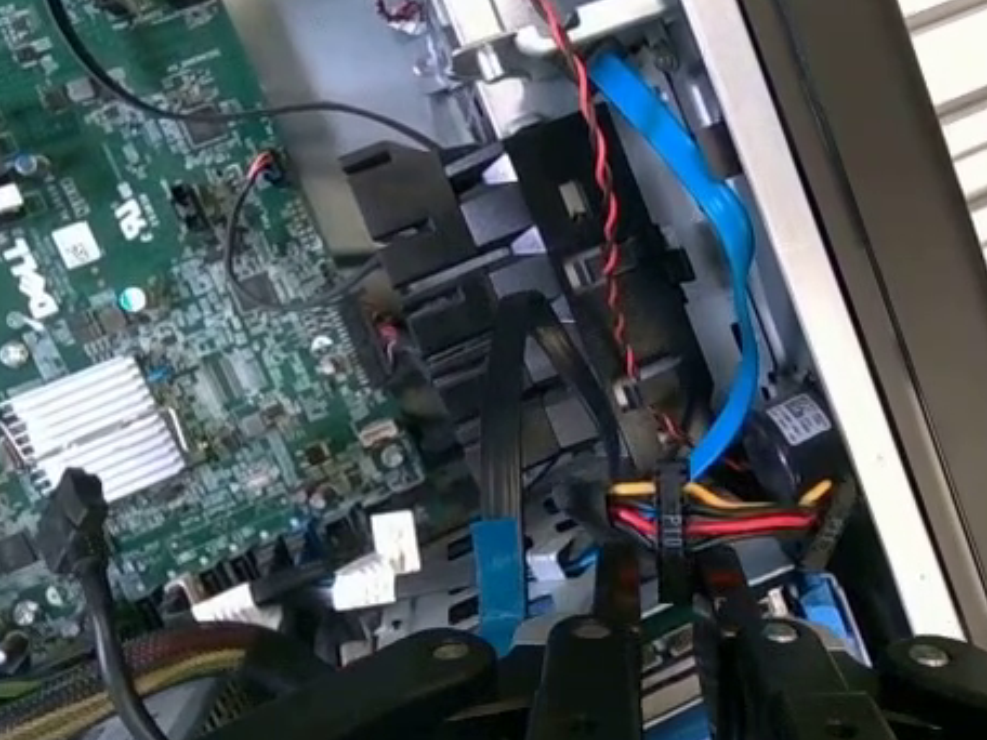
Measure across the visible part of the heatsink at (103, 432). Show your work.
Real span ≈ 4.4 cm
Edges: (29, 462), (159, 410)
Span in the image = √((159 − 29)² + (462 − 410)²) = 140 px
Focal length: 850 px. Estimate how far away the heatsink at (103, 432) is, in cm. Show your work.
Depth = focal length × real span / span in the image = 850 × 4.4 / 140 = 26.7 cm
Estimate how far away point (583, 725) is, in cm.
8.4
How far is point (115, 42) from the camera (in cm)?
28.5
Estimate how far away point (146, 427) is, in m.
0.289
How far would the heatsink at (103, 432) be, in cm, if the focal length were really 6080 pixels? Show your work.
Depth = focal length × real span / span in the image = 6080 × 4.4 / 140 = 191.1 cm
